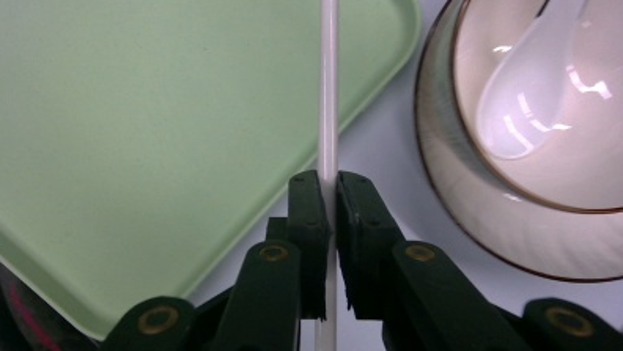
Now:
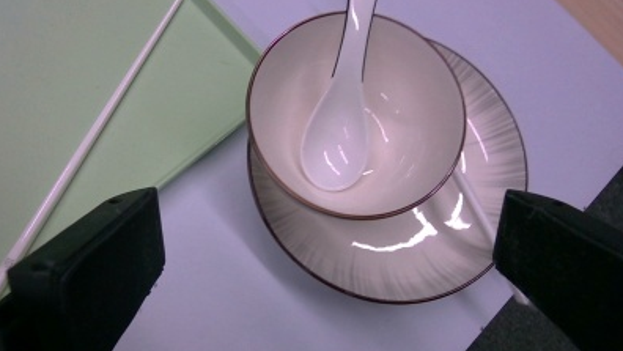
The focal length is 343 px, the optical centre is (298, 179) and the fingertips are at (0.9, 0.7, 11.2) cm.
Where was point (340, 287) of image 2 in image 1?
[515, 262]
